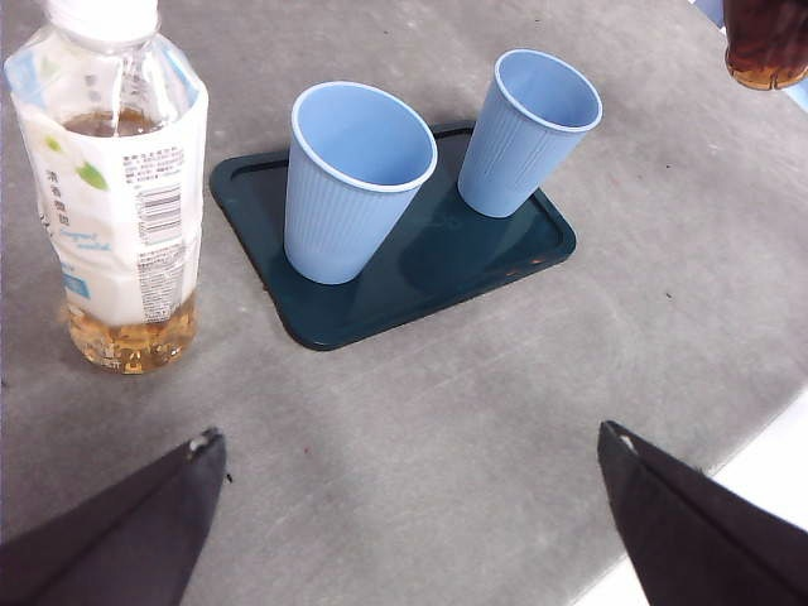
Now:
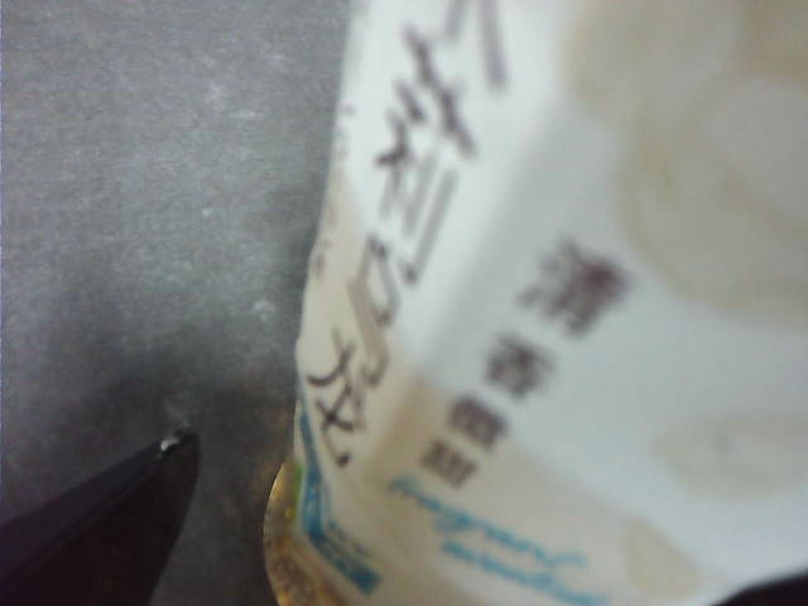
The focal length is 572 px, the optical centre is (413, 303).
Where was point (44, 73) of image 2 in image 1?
out of view
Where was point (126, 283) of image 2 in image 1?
out of view
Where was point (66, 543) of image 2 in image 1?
on the gripper
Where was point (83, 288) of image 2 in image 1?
out of view
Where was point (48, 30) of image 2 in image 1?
out of view
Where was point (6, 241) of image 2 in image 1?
out of view
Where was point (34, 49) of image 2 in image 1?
out of view
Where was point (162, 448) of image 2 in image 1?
on the gripper
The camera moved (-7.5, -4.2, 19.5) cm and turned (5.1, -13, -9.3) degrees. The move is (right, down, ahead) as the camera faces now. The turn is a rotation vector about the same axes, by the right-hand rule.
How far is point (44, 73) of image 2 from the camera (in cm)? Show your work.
Match in image 1: out of view, so can't triangulate
Estimated depth ≈ 23.0 cm
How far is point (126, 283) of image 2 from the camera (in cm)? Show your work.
Match in image 1: out of view, so can't triangulate
Estimated depth ≈ 18.8 cm
